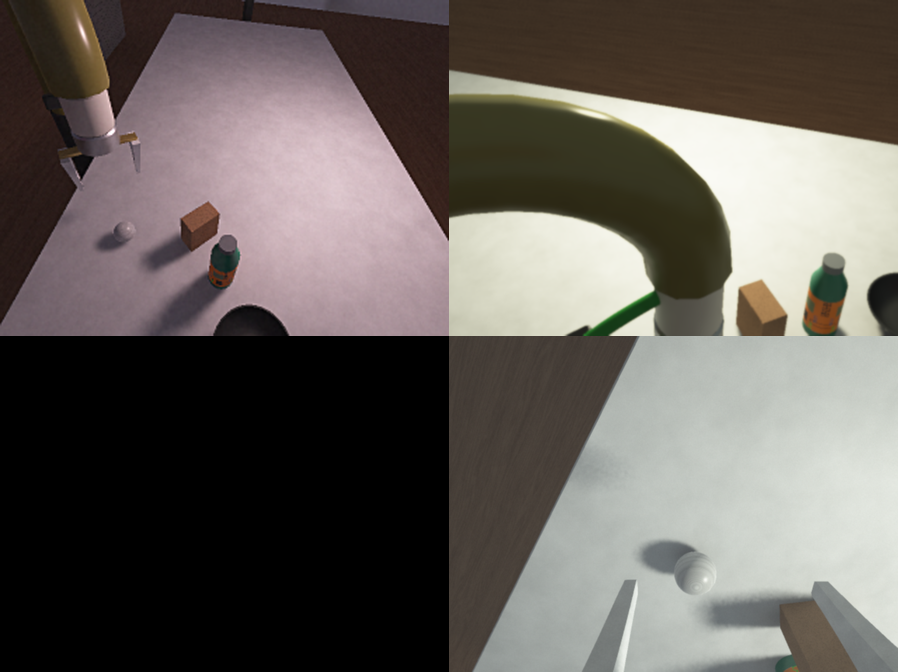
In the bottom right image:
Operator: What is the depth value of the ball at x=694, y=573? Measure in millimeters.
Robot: 234 millimeters.
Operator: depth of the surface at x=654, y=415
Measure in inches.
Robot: 8.6 inches.
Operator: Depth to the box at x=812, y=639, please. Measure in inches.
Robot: 9.8 inches.
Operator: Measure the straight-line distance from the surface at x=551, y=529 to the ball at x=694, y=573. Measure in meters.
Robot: 0.156 meters.
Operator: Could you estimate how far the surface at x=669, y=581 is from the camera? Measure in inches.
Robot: 11.3 inches.
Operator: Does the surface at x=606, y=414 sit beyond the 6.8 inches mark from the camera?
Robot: Yes.
